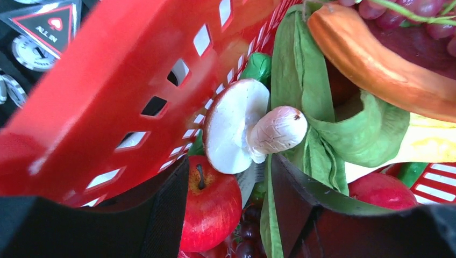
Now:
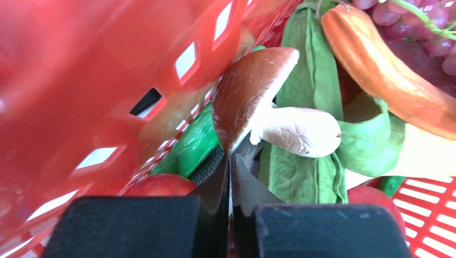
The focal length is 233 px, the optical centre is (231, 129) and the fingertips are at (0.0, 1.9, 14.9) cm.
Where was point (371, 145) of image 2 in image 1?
[357, 140]
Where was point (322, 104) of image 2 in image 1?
[311, 104]
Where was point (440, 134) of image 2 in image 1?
[447, 119]
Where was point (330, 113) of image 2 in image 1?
[319, 111]
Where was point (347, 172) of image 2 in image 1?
[346, 164]
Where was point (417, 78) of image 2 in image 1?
[410, 68]
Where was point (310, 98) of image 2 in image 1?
[299, 99]
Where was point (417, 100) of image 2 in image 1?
[409, 91]
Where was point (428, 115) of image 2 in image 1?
[425, 103]
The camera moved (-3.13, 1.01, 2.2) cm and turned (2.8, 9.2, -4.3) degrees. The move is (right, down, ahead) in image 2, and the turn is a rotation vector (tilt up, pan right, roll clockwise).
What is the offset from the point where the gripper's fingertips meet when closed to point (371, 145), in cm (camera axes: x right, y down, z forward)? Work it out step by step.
Same point in image 1: (357, 140)
Lens distortion: small
Corrected for the turn = (357, 140) rotated by (-2.8, -9.2, 4.3) degrees = (311, 158)
Shift in x = 311 - 371 = -60 px
Pixels from centre = 311 - 231 = 80 px
Depth = (focal length * move right - pixels from centre * move ahead) / shift = (233 * (-3.13) - 80 * 2.2) / (-60) = (-729.29 - 176) / (-60) = -905.29 / (-60) = 15.1 cm
Right of the camera = (x - centre x) * depth / focal length = (371 - 231) * 15.1 / 233 = 9.1 cm
Down from the camera = (y - centre y) * depth / focal length = (145 - 129) * 15.1 / 233 = 1.0 cm
Offset = (right, down, depth) - fingertips = (9.1, 1.0, 15.1) - (0.0, 1.9, 14.9) = (9.1, -0.9, 0.2) cm
Between the fingers? no
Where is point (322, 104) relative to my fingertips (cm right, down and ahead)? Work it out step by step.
Same point in image 1: (311, 104)
Lens distortion: small
Corrected for the turn = (311, 104) rotated by (-2.8, -9.2, 4.3) degrees = (272, 121)
Shift in x = 272 - 322 = -50 px
Pixels from centre = 272 - 231 = 41 px
Depth = (focal length * move right - pixels from centre * move ahead) / shift = (233 * (-3.13) - 41 * 2.2) / (-50) = (-729.29 - 90.2) / (-50) = -819.49 / (-50) = 16.4 cm
Right of the camera = (x - centre x) * depth / focal length = (322 - 231) * 16.4 / 233 = 6.4 cm
Down from the camera = (y - centre y) * depth / focal length = (104 - 129) * 16.4 / 233 = -1.8 cm
Offset = (right, down, depth) - fingertips = (6.4, -1.8, 16.4) - (0.0, 1.9, 14.9) = (6.4, -3.7, 1.5) cm
Between the fingers? no
